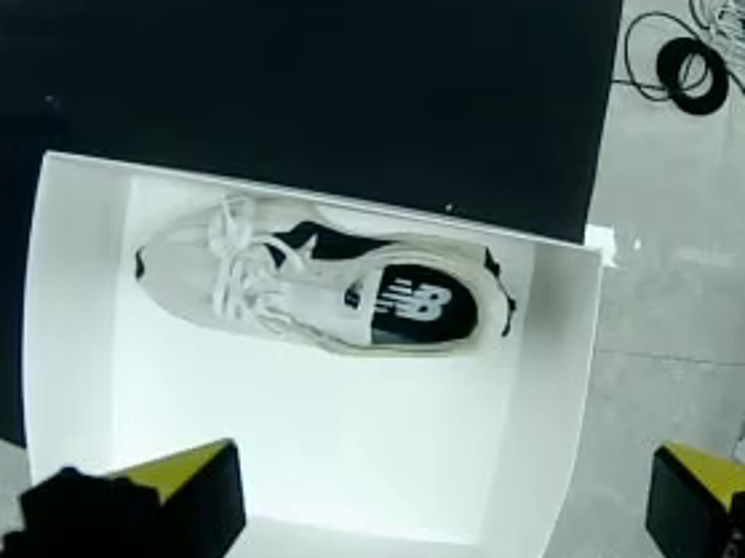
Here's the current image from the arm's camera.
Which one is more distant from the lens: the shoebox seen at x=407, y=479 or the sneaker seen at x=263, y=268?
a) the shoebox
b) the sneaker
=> a
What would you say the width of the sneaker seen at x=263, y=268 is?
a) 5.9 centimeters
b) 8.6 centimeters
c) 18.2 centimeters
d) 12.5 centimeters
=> b
